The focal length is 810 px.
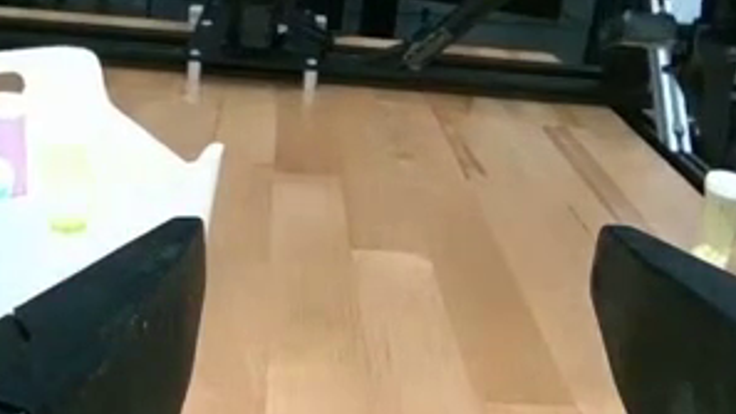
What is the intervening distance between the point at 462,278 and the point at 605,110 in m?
0.39

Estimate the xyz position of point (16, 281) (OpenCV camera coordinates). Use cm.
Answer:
(-15.0, 3.1, 34.0)

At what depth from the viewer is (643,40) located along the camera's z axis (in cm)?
51.9

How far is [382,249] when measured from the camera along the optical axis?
49.2cm

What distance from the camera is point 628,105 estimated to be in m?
0.79

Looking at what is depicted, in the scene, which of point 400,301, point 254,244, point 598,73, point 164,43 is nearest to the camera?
point 400,301

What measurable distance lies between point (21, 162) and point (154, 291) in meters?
0.43

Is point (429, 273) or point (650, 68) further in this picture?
point (650, 68)

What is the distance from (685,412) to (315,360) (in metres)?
0.31

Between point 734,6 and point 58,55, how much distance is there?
433mm

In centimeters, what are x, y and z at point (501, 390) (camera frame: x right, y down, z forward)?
(6.2, 8.4, 38.6)

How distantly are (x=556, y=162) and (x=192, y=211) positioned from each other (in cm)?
35.8

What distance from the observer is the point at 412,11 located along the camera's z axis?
3.812 ft

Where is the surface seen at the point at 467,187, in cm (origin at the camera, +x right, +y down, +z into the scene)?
(7.1, -1.6, 58.6)

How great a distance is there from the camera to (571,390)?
1.289 ft

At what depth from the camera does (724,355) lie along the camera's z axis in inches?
3.12

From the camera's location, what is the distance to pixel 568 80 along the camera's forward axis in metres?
0.81

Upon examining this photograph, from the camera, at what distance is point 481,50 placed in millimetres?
861

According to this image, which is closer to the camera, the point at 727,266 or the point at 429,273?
the point at 429,273

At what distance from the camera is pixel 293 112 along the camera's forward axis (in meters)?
0.68

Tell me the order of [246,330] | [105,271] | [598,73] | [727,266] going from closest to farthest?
[105,271], [246,330], [727,266], [598,73]

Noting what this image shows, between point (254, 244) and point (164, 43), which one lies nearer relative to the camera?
point (254, 244)

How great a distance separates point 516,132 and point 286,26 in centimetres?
23.6
